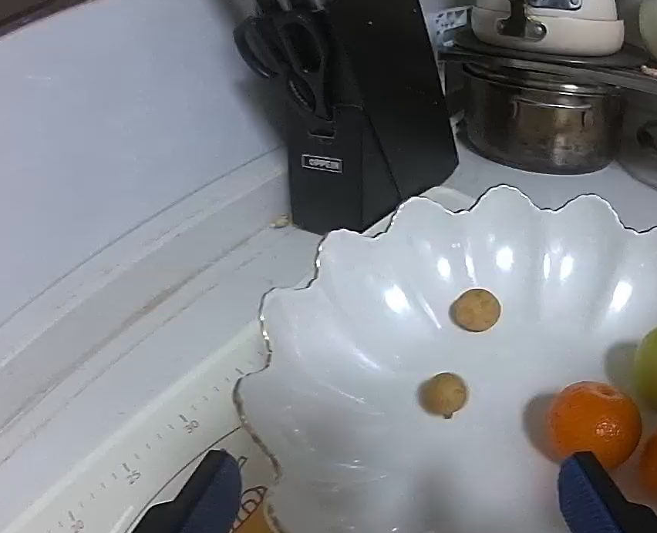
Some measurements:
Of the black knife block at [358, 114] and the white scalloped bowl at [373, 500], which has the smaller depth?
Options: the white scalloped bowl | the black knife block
the white scalloped bowl

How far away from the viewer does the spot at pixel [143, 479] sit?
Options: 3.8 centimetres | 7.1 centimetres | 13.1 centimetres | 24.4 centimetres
24.4 centimetres

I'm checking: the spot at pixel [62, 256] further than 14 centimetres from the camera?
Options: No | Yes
Yes

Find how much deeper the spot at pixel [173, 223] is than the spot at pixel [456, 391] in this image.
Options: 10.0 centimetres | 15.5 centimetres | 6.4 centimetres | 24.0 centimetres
15.5 centimetres

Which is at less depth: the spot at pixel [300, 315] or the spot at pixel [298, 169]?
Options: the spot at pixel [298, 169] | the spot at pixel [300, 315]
the spot at pixel [300, 315]

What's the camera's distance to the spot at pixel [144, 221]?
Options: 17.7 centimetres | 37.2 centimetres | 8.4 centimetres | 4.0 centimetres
37.2 centimetres

